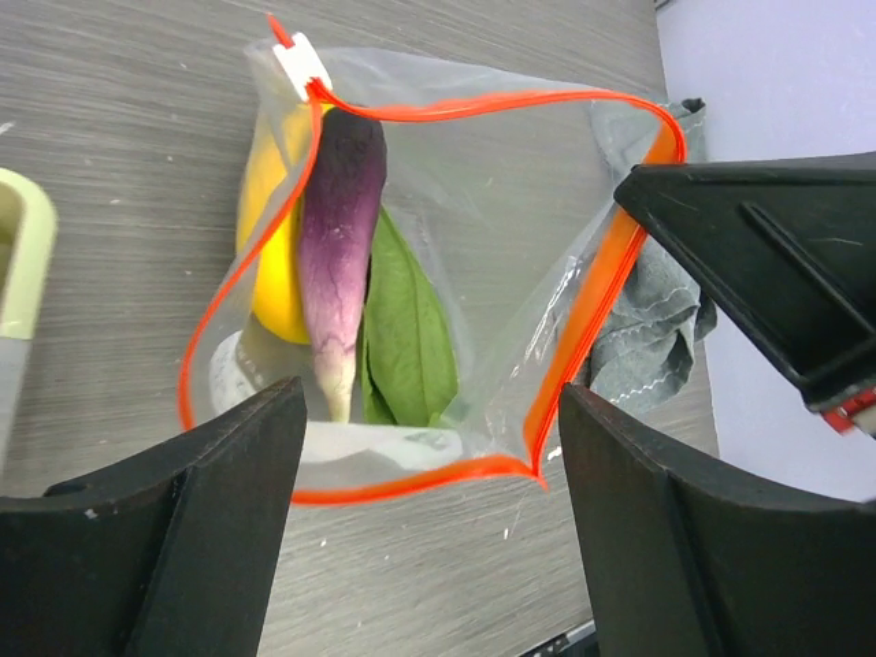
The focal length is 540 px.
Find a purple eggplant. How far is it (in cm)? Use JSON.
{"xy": [348, 178], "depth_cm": 27.4}
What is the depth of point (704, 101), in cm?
70.2
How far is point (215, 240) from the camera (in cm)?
33.1
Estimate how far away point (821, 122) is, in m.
0.600
